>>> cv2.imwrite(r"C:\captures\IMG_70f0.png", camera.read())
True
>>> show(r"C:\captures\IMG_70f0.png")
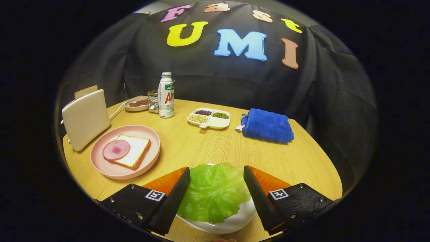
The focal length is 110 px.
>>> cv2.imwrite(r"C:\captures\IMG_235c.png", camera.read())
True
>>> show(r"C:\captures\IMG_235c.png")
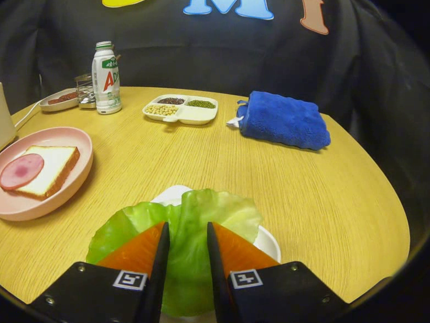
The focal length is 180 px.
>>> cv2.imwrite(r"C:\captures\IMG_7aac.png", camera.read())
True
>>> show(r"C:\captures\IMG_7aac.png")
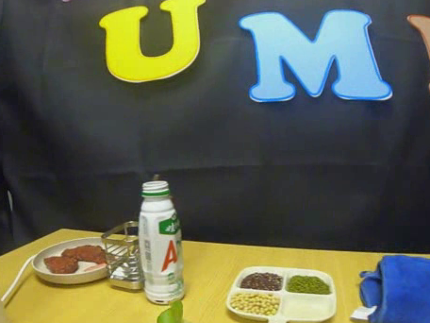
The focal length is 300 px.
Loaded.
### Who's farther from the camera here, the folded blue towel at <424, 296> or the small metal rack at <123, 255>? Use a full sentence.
For the folded blue towel at <424, 296> versus the small metal rack at <123, 255>, the deeper object is the small metal rack.

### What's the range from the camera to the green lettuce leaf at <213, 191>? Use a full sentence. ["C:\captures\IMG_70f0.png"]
From where the picture was taken, the green lettuce leaf at <213, 191> is about 11.7 cm away.

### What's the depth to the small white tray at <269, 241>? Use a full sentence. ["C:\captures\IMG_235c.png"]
The small white tray at <269, 241> has a depth from the camera of 14.4 cm.

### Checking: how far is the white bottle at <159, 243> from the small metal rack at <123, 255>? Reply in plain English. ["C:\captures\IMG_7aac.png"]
Straight-line distance, the white bottle at <159, 243> to the small metal rack at <123, 255>: 11.2 cm.

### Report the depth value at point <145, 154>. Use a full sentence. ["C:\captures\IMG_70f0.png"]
The distance between the lens and point <145, 154> is 20.5 cm.

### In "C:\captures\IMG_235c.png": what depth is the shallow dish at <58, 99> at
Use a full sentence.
The shallow dish at <58, 99> appears at a camera distance of 38.9 cm.

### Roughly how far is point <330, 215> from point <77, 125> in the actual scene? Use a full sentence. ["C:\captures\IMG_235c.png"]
The straight-line distance between point <330, 215> and point <77, 125> is 51.1 cm.

